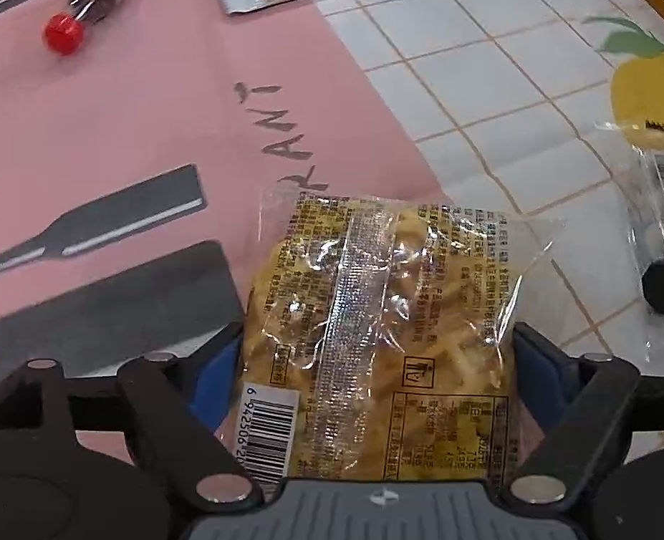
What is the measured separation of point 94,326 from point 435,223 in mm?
123

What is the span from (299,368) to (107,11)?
0.244m

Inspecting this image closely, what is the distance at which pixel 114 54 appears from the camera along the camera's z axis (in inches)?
9.65

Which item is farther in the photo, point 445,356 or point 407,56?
point 407,56

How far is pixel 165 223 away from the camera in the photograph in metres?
0.196

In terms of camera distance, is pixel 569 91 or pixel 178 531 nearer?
pixel 178 531

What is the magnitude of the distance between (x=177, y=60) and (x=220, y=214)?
0.097 metres

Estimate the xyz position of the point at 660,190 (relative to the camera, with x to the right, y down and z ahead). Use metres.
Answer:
(0.131, -0.029, 0.183)

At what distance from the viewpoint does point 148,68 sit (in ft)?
0.784

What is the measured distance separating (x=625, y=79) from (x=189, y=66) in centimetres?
21.8

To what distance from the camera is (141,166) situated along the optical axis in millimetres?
210

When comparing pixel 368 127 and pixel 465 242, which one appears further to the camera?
pixel 368 127

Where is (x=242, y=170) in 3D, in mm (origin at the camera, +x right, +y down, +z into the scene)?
(-36, -39, 207)

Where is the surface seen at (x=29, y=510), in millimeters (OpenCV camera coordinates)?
(-39, 31, 55)

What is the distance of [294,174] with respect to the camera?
0.205 metres

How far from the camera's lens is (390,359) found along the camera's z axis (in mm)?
133

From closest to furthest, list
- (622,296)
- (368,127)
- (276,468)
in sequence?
(276,468)
(622,296)
(368,127)

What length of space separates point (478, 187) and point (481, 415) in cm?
10.2

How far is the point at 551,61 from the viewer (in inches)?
9.19

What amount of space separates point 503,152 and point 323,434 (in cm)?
13.9

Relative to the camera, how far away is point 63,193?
0.205 metres

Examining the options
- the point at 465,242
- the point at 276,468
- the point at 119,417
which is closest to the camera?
the point at 119,417

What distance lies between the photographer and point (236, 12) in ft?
0.834
